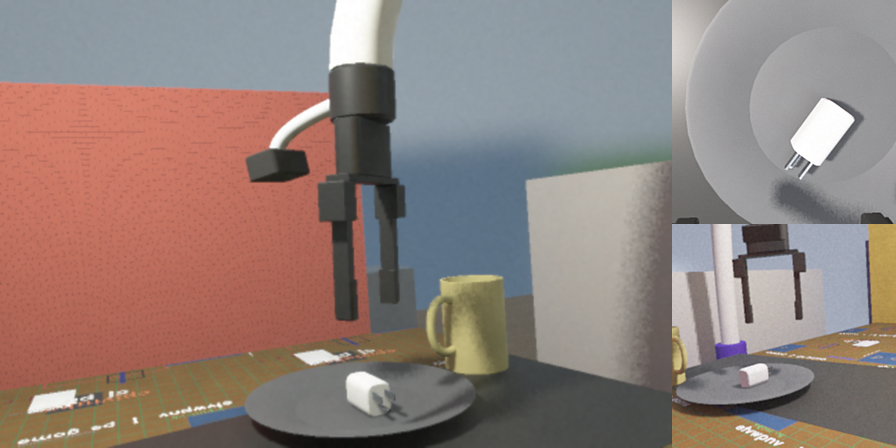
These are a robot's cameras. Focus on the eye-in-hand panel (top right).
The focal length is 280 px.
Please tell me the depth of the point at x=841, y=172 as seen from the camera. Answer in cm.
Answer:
Somewhere near 23.5 cm.
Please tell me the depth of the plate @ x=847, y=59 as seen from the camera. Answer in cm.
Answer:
Somewhere near 22.0 cm.
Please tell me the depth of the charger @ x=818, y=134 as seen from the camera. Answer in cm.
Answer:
Somewhere near 19.6 cm.
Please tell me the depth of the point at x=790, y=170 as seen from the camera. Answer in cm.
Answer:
Somewhere near 23.1 cm.
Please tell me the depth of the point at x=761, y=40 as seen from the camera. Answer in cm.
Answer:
Somewhere near 20.7 cm.
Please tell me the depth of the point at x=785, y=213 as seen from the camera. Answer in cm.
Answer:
Somewhere near 22.7 cm.
